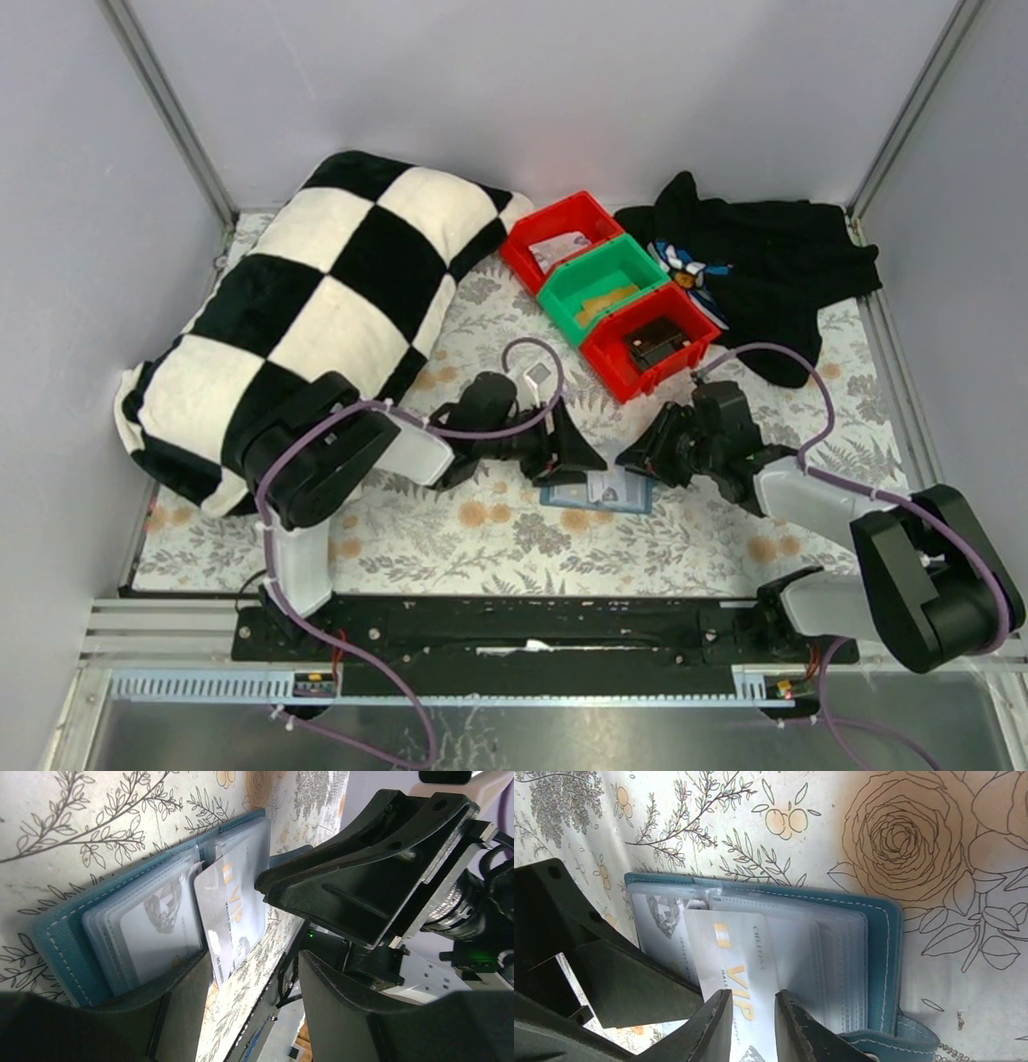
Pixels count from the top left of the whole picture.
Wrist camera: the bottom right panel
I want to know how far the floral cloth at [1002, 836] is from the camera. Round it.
Approx. 10 centimetres.
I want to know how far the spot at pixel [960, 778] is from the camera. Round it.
Approx. 10 centimetres.
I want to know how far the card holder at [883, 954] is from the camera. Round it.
Approx. 13 centimetres.
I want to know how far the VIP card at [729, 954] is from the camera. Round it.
Approx. 16 centimetres.
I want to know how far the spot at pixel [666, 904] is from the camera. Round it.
Approx. 19 centimetres.
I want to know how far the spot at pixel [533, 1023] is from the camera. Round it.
Approx. 14 centimetres.
